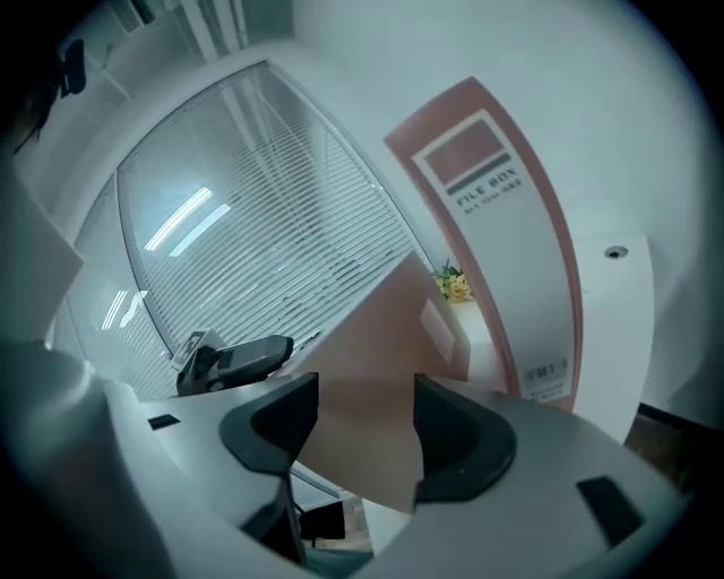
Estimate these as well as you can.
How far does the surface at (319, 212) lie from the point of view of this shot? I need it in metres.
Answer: About 0.587 metres
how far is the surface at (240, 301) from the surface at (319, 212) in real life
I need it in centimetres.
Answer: About 43.2 centimetres
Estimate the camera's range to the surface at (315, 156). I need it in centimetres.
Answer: About 57.7 centimetres
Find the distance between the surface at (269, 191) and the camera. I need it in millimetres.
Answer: About 541 millimetres
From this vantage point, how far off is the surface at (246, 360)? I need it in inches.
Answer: About 4.4 inches
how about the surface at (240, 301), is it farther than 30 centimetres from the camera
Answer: Yes
